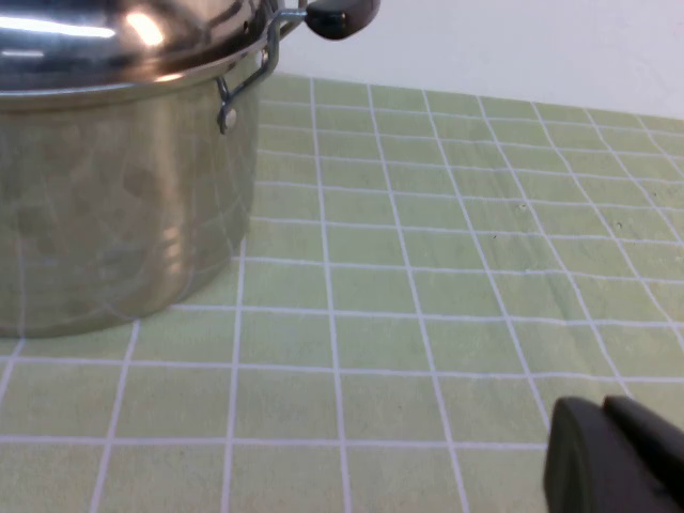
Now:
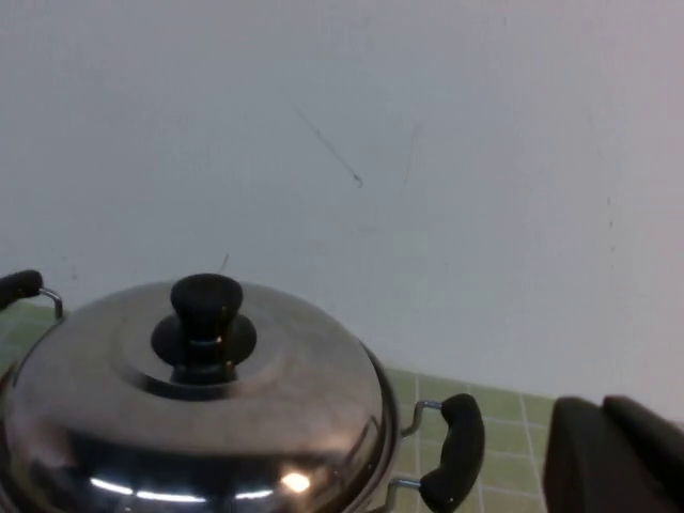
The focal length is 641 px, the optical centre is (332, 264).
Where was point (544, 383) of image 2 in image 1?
[448, 73]
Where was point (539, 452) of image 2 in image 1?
[445, 131]
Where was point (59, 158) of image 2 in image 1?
out of view
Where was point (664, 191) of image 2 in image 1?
out of view
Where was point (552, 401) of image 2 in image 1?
[456, 92]
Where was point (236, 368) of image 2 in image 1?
out of view
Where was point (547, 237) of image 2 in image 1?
out of view
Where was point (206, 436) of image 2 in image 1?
out of view
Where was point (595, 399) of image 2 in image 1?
[500, 87]
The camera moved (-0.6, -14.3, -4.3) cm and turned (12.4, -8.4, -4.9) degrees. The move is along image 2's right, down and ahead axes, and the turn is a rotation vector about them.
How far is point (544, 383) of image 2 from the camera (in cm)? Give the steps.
Match in image 1: (448, 73)
Lens distortion: small
With the camera's turn undone = (448, 73) rotated by (-12.4, 8.4, 4.9) degrees = (552, 227)
Parallax in y = 227 - 383 = -156 px
Pixels from centre = 227 - 264 = -37 px
Depth = (focal length * move down - pixels from centre * move ahead) / parallax = (641 * (-14.3) - (-37) * (-4.3)) / (-156) = (-9166.3 - 159.1) / (-156) = -9325.4 / (-156) = 59.8 cm
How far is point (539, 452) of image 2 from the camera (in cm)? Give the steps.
Match in image 1: (445, 131)
Lens distortion: small
With the camera's turn undone = (445, 131) rotated by (-12.4, 8.4, 4.9) degrees = (547, 284)
Parallax in y = 284 - 452 = -168 px
Pixels from centre = 284 - 264 = 20 px
Depth = (focal length * move down - pixels from centre * move ahead) / parallax = (641 * (-14.3) - 20 * (-4.3)) / (-168) = (-9166.3 - (-86)) / (-168) = -9080.3 / (-168) = 54.0 cm
